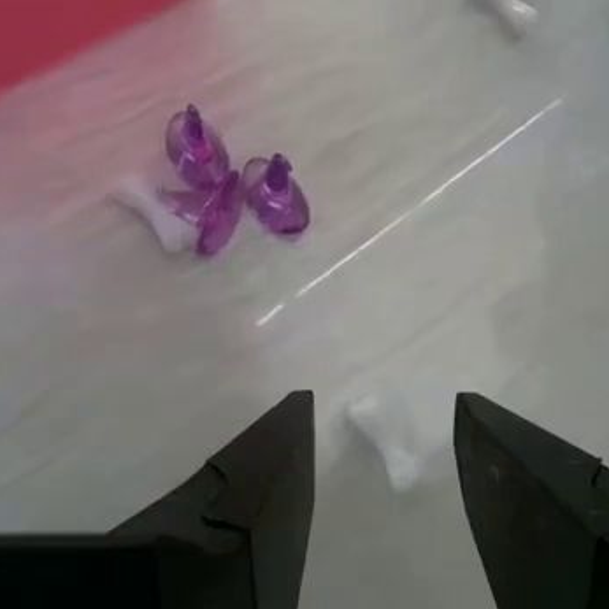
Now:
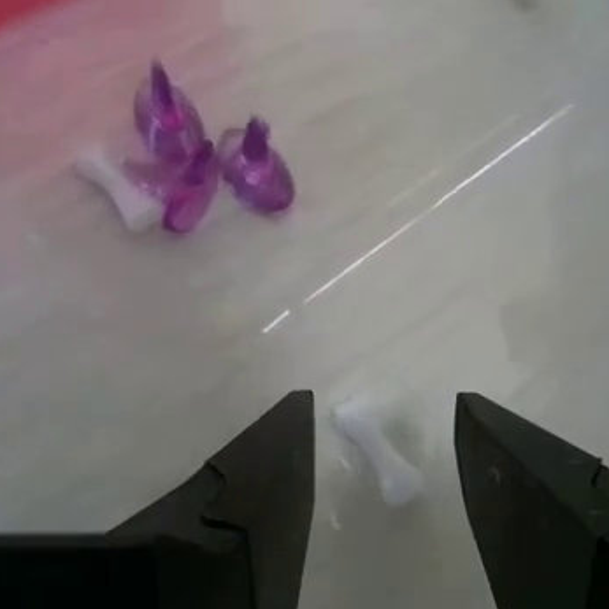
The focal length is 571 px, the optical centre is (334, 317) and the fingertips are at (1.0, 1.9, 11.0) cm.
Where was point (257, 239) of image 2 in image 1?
[277, 256]
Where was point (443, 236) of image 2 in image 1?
[440, 247]
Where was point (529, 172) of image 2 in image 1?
[516, 187]
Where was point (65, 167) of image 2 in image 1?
[106, 195]
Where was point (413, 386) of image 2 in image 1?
[413, 385]
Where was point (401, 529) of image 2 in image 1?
[400, 514]
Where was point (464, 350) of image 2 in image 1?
[459, 349]
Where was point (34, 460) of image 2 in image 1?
[79, 457]
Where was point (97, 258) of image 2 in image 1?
[137, 277]
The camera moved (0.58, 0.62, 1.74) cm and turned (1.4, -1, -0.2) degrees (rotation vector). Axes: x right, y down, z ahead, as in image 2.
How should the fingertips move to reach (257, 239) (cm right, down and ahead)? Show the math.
Match in image 1: (277, 256)
Lens distortion: small
With the camera's turn undone = (277, 256) rotated by (-1.4, 1, 0.2) degrees = (287, 270)
Disparity in y = 270 − 239 = 31 px
Pixels from centre = 270 − 317 = -47 px
Depth = (focal length × move down − pixels from centre × move ahead) / disparity = (571 × 0.62 − (-47) × 1.74) / 31 = (354.02 − (-81.78)) / 31 = 435.8 / 31 = 14.1 cm
Right of the camera = (x − centre x) × depth / focal length = (257 − 334) × 14.1 / 571 = -1.9 cm
Down from the camera = (y − centre y) × depth / focal length = (239 − 317) × 14.1 / 571 = -1.9 cm
From the fingertips = (right, down, depth) − fingertips = (-1.9, -1.9, 14.1) − (1.0, 1.9, 11.0) = (-2.9, -3.8, 3.1) cm
Would the fingertips close on that exact spot? no
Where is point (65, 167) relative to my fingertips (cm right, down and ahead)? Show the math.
Match in image 1: (106, 195)
Lens distortion: small
With the camera's turn undone = (106, 195) rotated by (-1.4, 1, 0.2) degrees = (119, 210)
Disparity in x = 119 − 65 = 54 px
Pixels from centre = 119 − 334 = -215 px
Depth = (focal length × move right − pixels from centre × move ahead) / disparity = (571 × 0.58 − (-215) × 1.74) / 54 = (331.18 − (-374.1)) / 54 = 705.28 / 54 = 13.1 cm
Right of the camera = (x − centre x) × depth / focal length = (65 − 334) × 13.1 / 571 = -6.2 cm
Down from the camera = (y − centre y) × depth / focal length = (167 − 317) × 13.1 / 571 = -3.4 cm
From the fingertips = (right, down, depth) − fingertips = (-6.2, -3.4, 13.1) − (1.0, 1.9, 11.0) = (-7.2, -5.3, 2.1) cm
Would the fingertips close on that exact spot? no
